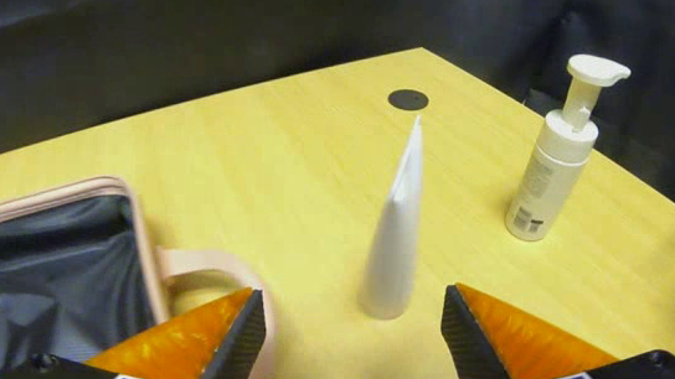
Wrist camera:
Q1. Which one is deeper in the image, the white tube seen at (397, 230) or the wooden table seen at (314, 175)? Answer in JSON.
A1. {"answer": "wooden table"}

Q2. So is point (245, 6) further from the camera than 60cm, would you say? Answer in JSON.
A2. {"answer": false}

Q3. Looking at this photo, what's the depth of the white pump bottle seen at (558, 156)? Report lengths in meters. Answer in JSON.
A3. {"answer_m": 0.249}

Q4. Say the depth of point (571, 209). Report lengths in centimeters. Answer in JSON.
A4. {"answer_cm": 34.5}

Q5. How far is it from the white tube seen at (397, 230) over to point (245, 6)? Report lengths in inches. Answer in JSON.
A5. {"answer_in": 14.8}

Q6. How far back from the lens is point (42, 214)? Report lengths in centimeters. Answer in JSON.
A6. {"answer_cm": 26.4}

